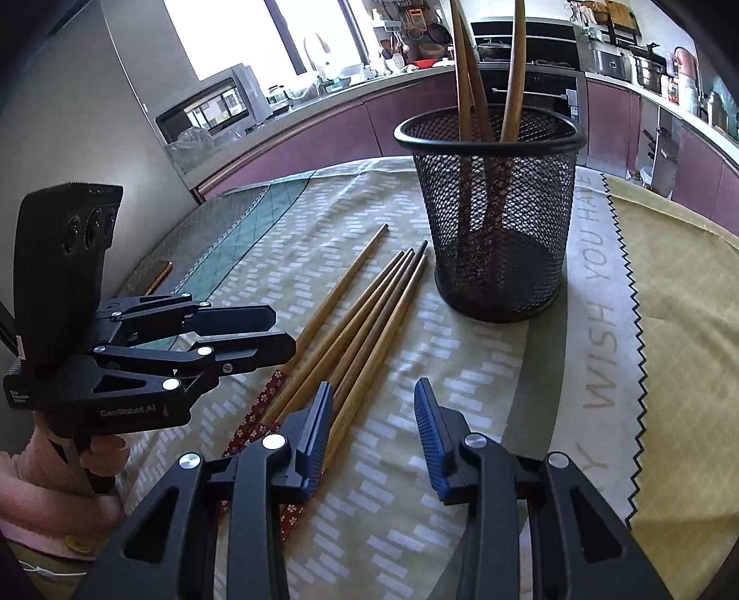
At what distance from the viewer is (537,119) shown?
0.334 feet

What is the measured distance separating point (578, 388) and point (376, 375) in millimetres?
103

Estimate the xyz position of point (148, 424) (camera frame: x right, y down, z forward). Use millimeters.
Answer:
(-84, 40, 77)

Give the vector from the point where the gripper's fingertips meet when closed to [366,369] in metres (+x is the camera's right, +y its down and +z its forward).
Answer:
(-0.003, -0.011, 0.014)

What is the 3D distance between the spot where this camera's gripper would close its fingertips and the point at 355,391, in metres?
0.011

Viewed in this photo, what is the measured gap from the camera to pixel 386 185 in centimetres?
27.0

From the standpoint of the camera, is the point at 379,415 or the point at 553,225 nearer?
the point at 553,225

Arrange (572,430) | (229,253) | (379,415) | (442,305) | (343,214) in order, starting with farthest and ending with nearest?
1. (229,253)
2. (343,214)
3. (442,305)
4. (379,415)
5. (572,430)

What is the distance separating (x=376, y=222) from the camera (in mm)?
237

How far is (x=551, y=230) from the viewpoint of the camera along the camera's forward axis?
0.100 m

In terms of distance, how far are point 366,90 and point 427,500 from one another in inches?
47.75

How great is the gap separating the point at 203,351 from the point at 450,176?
0.418 ft

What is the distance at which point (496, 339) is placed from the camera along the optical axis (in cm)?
13.7

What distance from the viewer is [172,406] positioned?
0.273ft

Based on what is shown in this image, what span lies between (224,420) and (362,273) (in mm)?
137

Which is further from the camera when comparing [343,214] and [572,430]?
[343,214]

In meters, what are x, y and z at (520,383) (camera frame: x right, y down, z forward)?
(0.070, 0.030, 0.118)

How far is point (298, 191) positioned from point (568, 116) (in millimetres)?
2168

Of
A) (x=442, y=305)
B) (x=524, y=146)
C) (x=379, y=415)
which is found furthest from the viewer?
(x=442, y=305)

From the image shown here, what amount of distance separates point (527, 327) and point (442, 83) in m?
1.866

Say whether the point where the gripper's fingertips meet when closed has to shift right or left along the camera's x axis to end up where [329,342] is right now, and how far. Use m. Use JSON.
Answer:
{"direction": "left", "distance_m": 0.025}

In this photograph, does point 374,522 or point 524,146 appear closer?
point 524,146

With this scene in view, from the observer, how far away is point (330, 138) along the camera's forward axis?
0.797 metres

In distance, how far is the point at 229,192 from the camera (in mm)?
446

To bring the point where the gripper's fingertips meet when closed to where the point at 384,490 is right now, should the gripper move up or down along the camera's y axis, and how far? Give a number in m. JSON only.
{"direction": "down", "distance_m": 0.038}

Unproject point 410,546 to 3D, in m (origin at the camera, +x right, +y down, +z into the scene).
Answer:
(0.016, 0.093, 0.087)

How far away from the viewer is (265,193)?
1.216ft
